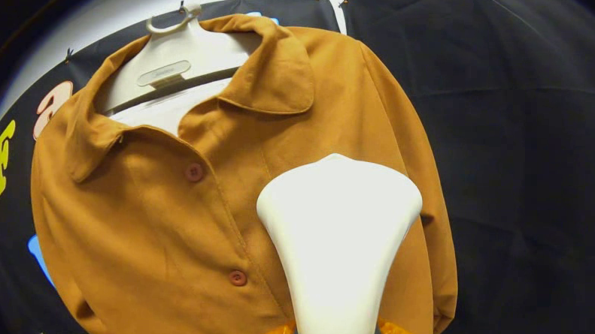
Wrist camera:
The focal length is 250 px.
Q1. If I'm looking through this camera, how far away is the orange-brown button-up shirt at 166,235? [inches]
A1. 6.5 in

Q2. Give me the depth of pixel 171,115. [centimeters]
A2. 19.0 cm

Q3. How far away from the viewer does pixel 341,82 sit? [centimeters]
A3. 21.5 cm

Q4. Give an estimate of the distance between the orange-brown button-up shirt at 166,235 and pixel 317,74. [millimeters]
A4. 196 mm

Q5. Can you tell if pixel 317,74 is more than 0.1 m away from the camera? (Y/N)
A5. Y

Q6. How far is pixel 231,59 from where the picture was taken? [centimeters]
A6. 21.1 cm

